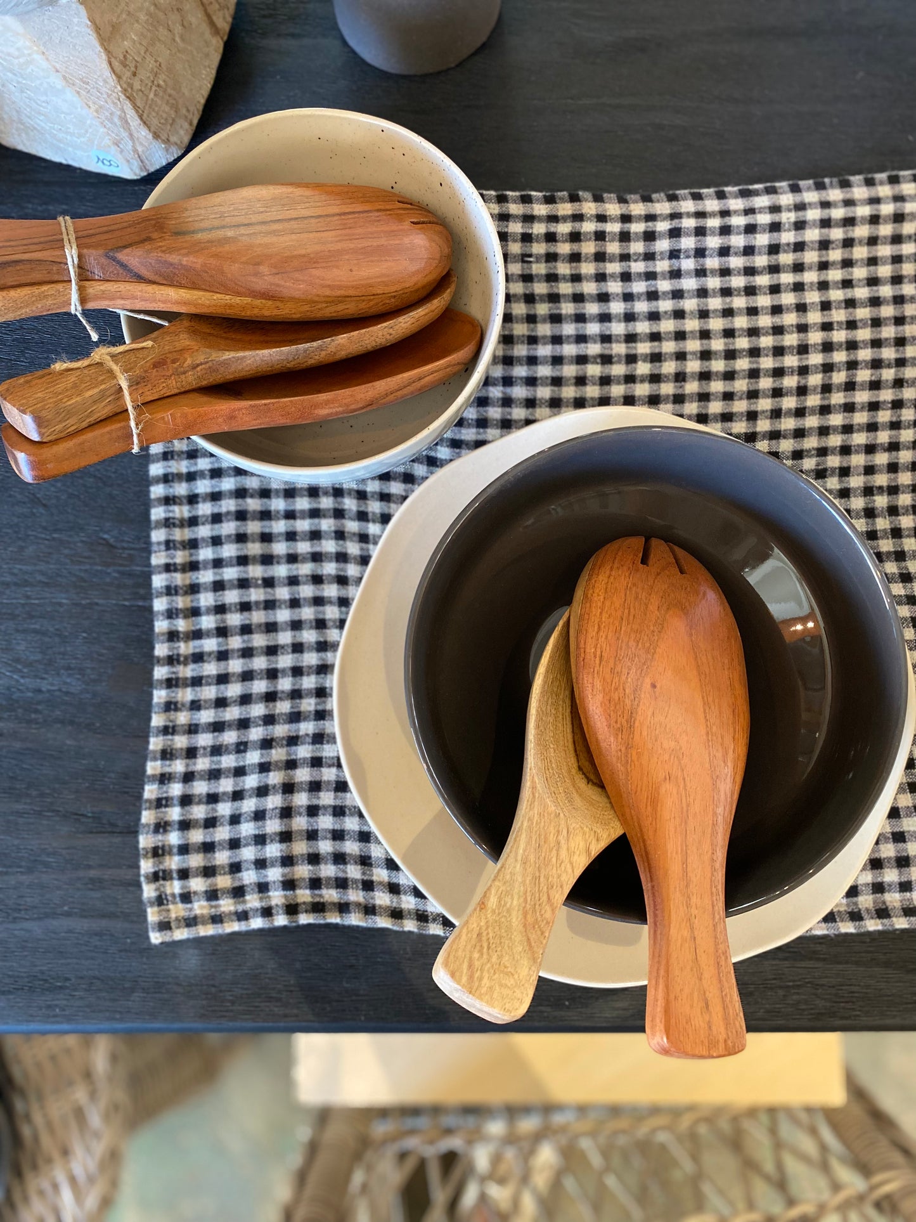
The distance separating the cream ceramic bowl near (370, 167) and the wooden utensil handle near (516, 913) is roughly 41.5 cm.
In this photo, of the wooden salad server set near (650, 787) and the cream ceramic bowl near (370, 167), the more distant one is the cream ceramic bowl.
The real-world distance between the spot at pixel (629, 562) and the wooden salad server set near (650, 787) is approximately 11.9 cm.
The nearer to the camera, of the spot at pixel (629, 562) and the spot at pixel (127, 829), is the spot at pixel (629, 562).
